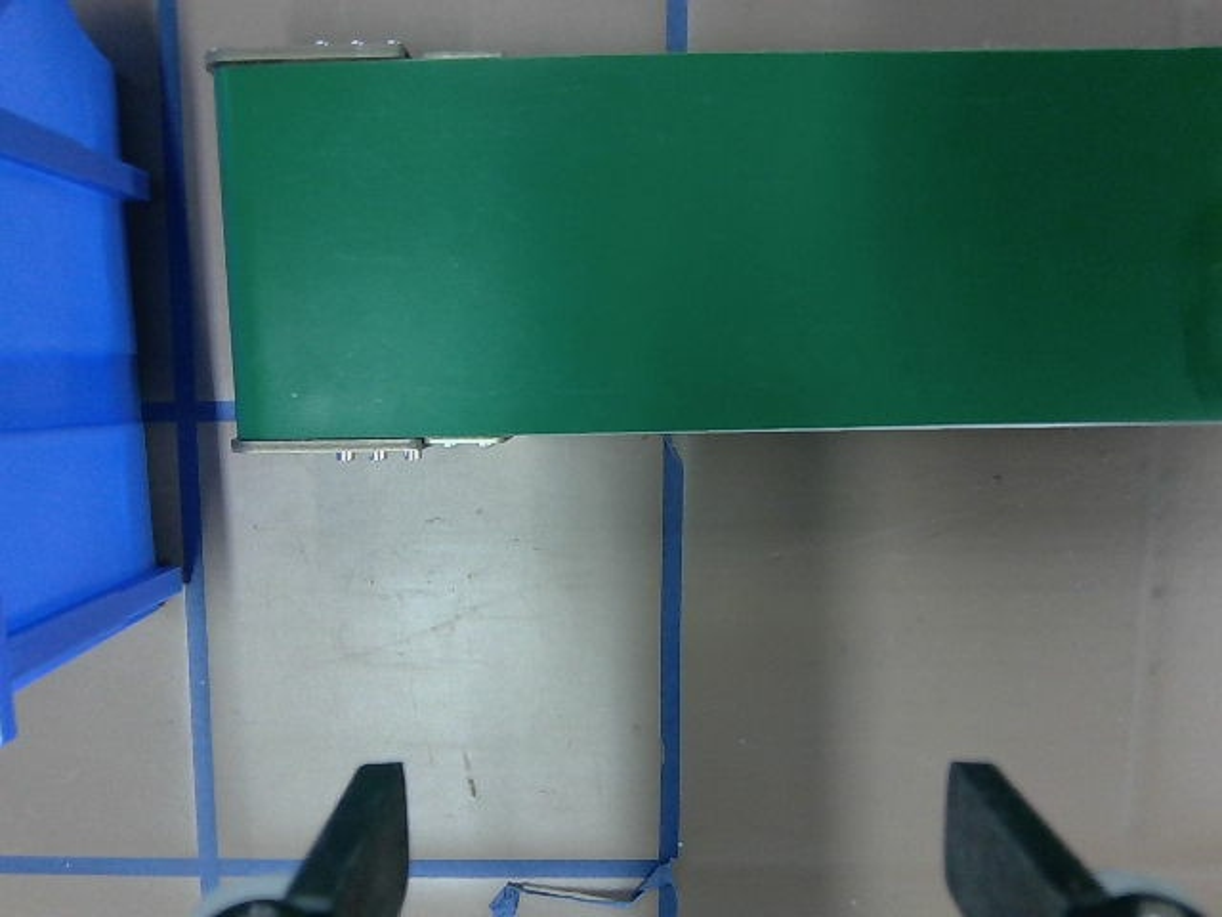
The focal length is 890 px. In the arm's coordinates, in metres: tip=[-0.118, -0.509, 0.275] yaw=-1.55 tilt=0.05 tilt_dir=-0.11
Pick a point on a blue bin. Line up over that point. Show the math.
Blue bin: pixel (83, 577)
Going straight down, the gripper lands at: (641, 541)
Gap right in the picture ≈ -0.241 m
Gap up in the picture ≈ -0.001 m
Picture right, in the arm's axes = (cos(yaw), sin(yaw)) = (cos(-1.55), sin(-1.55)) = (0.021, -1.000)
Picture up, in the arm's axes = (-sin(yaw), cos(yaw)) = (1.000, 0.021)
Move = gap right * picture right + gap up * picture up = -0.241 * (0.021, -1.000) + (-0.001) * (1.000, 0.021) = (-0.006, 0.241) m
Target = tip + move = (-0.118, -0.509) + (-0.006, 0.241) = (-0.124, -0.268) m
Length of the move = sqrt((-0.006)^2 + 0.241^2) = 0.241 m
Already lined up (within 0.02 m)? 0.241 >= 0.02, so no
